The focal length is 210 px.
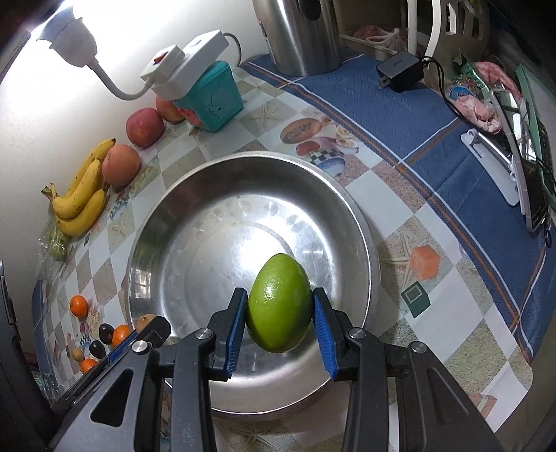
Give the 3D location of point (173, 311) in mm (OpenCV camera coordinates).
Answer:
(-106, 74, 192)

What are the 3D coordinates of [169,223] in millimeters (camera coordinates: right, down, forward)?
(-118, -17, 213)

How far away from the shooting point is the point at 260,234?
0.646 feet

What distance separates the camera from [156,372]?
59mm

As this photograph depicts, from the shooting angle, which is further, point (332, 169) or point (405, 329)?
point (332, 169)

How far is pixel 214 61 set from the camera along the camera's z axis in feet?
0.634

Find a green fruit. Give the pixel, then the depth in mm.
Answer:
[279,302], 103 mm

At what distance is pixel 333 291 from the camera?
16.2cm

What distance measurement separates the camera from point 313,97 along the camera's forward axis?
248mm

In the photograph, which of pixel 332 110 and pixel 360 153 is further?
pixel 332 110

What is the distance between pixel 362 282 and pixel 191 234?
17.3cm

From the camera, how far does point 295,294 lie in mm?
106

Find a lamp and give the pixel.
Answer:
[66,38]

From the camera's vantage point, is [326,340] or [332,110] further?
[332,110]

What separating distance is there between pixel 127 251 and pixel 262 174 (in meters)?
0.208

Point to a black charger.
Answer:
[399, 71]

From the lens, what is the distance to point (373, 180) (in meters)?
0.185

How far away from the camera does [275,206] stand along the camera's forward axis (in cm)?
20.0

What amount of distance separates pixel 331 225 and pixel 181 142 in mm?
267

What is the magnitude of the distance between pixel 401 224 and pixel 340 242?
0.203ft
